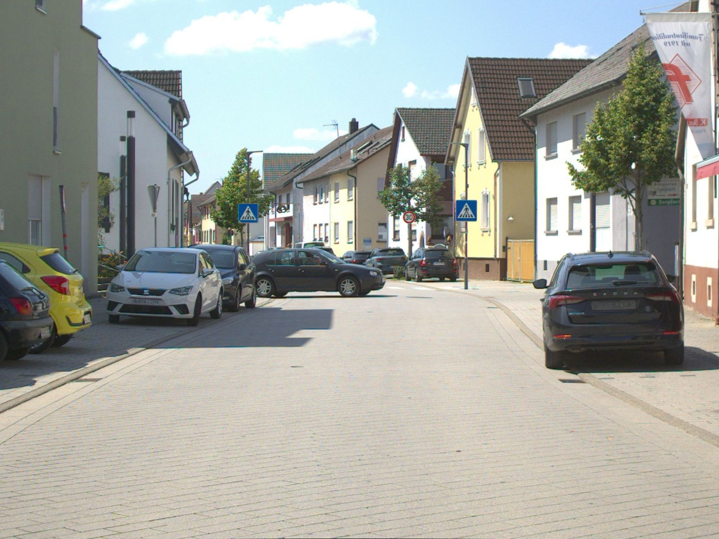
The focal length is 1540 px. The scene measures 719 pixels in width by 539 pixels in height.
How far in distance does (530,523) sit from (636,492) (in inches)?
50.0

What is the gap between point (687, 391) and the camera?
16.3m

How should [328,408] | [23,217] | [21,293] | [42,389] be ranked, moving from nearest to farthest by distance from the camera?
1. [328,408]
2. [42,389]
3. [21,293]
4. [23,217]

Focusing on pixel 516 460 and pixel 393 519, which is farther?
pixel 516 460

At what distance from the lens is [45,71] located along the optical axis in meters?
32.9

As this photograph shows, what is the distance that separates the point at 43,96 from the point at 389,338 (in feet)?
37.8

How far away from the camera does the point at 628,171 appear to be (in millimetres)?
41192

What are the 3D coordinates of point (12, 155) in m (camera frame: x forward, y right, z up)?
(30.61, -6.91, 2.25)

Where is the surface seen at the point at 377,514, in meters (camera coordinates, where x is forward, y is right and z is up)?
(8.37, 0.10, -1.33)

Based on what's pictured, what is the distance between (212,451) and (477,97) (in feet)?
200

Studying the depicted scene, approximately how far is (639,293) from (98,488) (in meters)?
10.6

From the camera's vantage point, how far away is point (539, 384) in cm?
1751

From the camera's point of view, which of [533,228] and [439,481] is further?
[533,228]

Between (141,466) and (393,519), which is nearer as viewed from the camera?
(393,519)

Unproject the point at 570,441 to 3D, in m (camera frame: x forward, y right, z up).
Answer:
(11.89, 1.63, -1.32)

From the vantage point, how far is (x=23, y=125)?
31332mm

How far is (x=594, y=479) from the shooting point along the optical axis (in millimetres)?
9859

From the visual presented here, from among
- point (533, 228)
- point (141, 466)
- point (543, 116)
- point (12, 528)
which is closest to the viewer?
point (12, 528)

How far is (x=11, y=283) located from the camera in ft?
61.9

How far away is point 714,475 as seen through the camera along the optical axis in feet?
34.2

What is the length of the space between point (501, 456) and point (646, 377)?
7681 millimetres

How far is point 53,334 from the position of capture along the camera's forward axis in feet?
63.1

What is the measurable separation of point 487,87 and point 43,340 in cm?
5261
